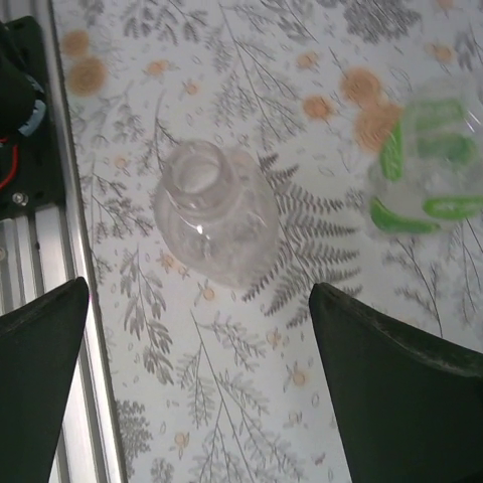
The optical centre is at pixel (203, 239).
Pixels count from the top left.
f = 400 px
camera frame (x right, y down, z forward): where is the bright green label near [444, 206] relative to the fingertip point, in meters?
0.129, -0.037, 0.058
